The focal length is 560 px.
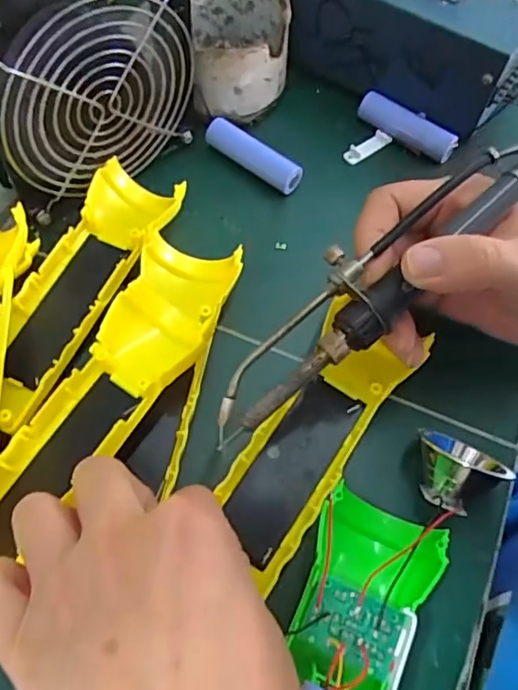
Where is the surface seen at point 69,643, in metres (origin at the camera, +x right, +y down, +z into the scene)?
(-0.054, 0.085, 0.159)

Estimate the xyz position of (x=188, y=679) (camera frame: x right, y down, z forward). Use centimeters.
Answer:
(-1.8, 8.5, 14.4)

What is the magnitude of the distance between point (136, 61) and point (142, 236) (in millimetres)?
88

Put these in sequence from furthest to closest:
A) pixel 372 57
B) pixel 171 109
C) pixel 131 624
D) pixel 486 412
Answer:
1. pixel 372 57
2. pixel 171 109
3. pixel 486 412
4. pixel 131 624

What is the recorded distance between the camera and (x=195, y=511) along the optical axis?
17.7cm

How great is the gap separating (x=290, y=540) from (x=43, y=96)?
0.766 feet

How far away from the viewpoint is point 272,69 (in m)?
0.351

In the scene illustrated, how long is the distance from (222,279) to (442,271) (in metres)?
0.124

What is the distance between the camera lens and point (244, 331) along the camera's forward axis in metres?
0.306

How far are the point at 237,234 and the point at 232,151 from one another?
5.9 cm

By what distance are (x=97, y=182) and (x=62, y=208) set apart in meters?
0.027

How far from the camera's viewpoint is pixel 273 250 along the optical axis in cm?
33.1

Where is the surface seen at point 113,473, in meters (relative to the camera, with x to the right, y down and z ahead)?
(-0.055, 0.048, 0.209)

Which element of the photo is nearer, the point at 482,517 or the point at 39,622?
the point at 39,622

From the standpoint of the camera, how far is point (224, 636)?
15.3cm

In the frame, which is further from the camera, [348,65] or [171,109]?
[348,65]

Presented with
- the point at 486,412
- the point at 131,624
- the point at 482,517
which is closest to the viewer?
the point at 131,624

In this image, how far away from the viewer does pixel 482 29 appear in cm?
32.5

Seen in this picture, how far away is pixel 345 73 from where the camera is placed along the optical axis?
15.10 inches

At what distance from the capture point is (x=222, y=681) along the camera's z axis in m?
0.145

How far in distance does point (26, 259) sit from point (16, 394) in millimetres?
72

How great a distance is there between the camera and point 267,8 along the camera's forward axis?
37.2 cm

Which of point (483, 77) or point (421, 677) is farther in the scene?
point (483, 77)
